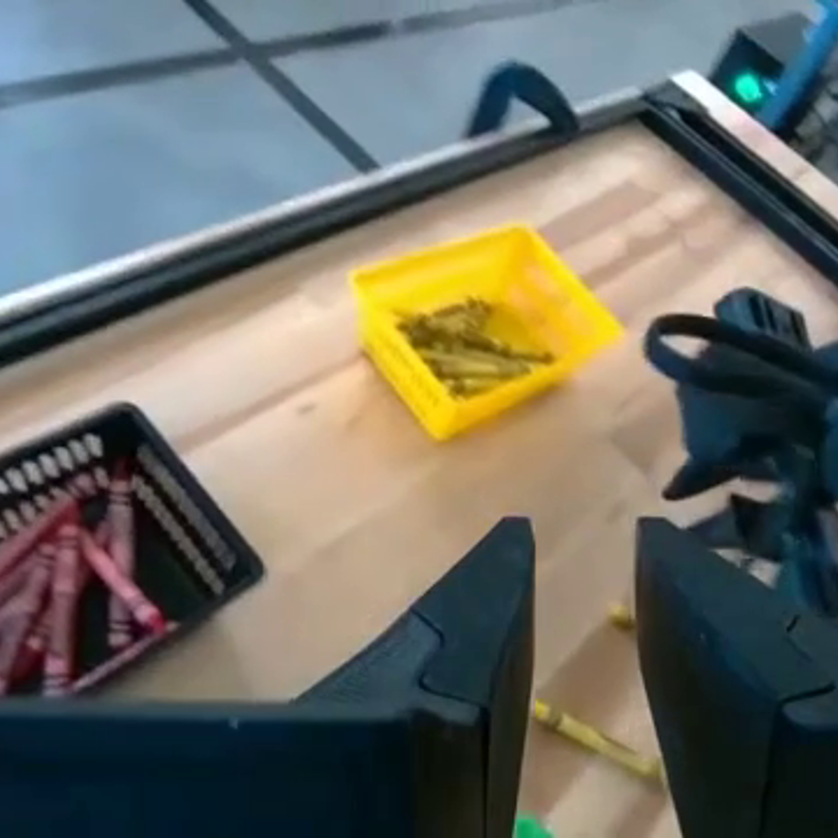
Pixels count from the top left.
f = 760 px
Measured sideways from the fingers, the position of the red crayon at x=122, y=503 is 20cm left.
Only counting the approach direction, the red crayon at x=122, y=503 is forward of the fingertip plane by 23cm.
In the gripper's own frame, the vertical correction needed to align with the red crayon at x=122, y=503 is 10cm down.
